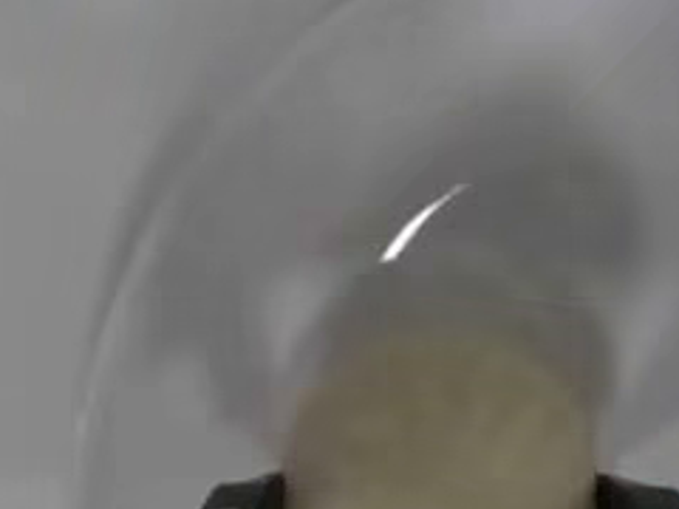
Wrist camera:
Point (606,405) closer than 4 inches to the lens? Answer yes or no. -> no
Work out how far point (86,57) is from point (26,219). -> Close to 1.8 inches.
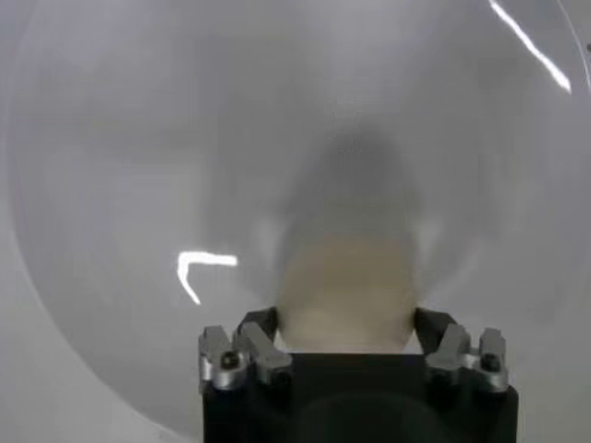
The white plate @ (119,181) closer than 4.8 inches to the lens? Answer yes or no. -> no
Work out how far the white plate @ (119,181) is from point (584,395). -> Close to 12.8 inches.
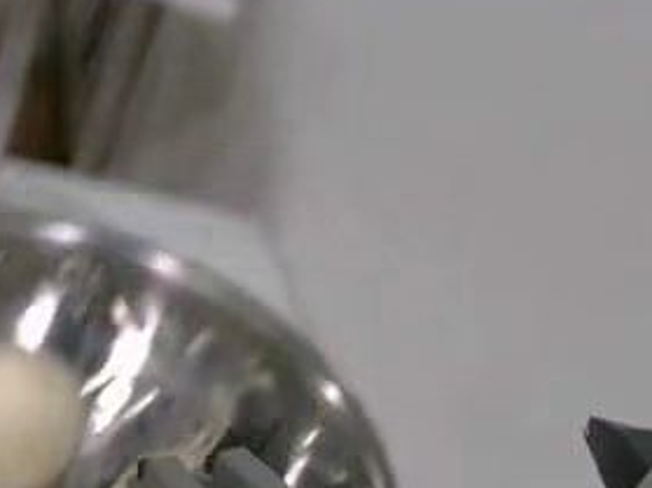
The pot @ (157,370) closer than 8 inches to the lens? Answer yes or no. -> no
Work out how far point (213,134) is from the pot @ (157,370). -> Close to 33.7 inches.
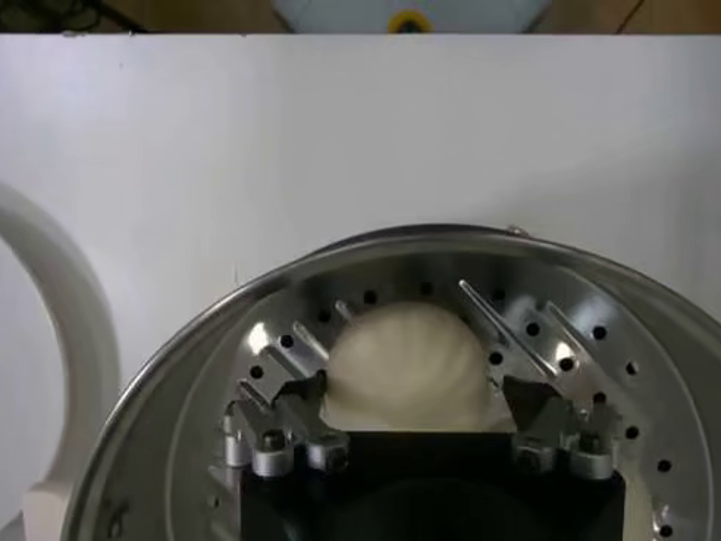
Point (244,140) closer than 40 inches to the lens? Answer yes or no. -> yes
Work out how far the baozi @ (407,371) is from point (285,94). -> Close to 10.2 inches.
